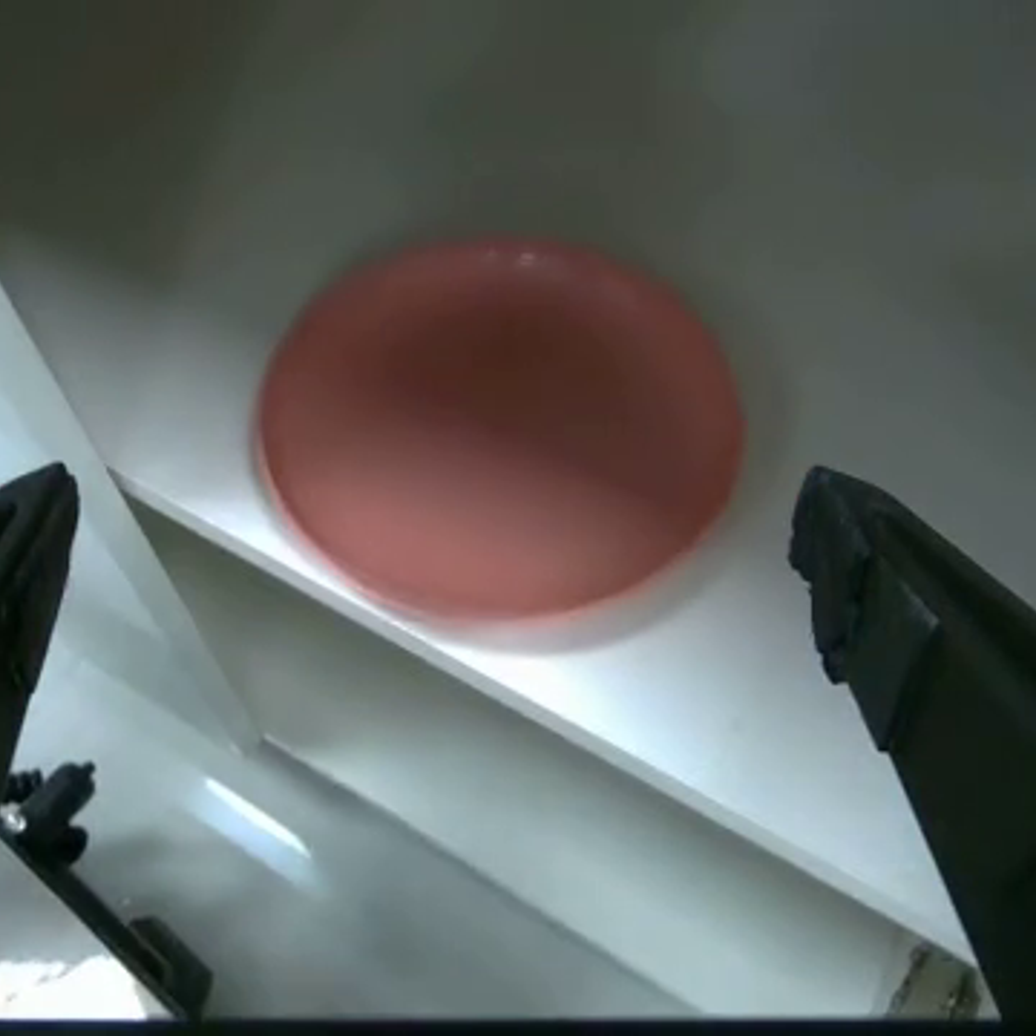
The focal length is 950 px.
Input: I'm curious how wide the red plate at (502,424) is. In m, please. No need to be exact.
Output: 0.17 metres
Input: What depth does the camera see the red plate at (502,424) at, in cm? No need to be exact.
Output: 33 centimetres
